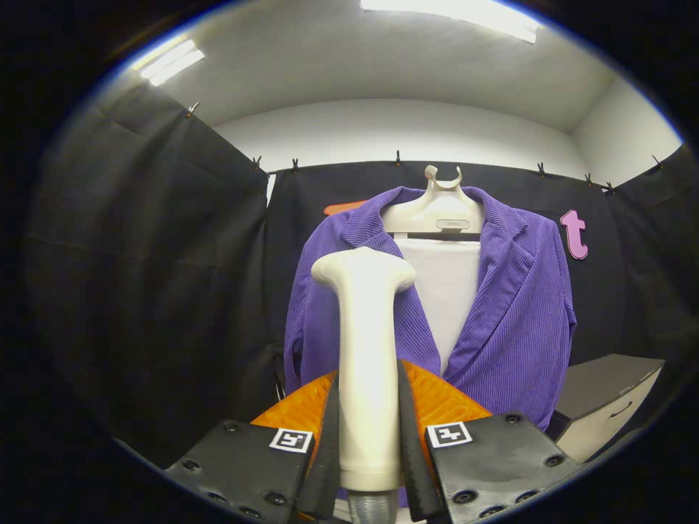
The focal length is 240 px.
Guess how far the purple corduroy jacket at (518, 313) is from the lens.
(a) 45.3 cm
(b) 24.3 cm
(c) 13.1 cm
Answer: b
depth of the white board at (447, 287)
(a) 61.6 cm
(b) 28.7 cm
Answer: b
If I'm looking through this camera, how far away is the garment steamer at (365, 342)?
(a) 5.8 cm
(b) 12.4 cm
(c) 8.5 cm
Answer: b
Does pixel (536, 362) appear deeper in the image than pixel (276, 204)?
(a) No
(b) Yes
Answer: a
From the purple corduroy jacket at (518, 313), how far is pixel (276, 204)?
(a) 63.7 cm
(b) 123.5 cm
Answer: b
I want the one farther from the camera, pixel (293, 432) or pixel (185, 265).
(a) pixel (293, 432)
(b) pixel (185, 265)
Answer: b
What's the length of the vector from the garment steamer at (365, 342) to the white board at (447, 287)?
(a) 154.5 cm
(b) 78.4 cm
(c) 39.8 cm
(d) 20.2 cm
Answer: d
How far is pixel (360, 172) from where the picture was taken?
(a) 62.9 cm
(b) 117.4 cm
Answer: b
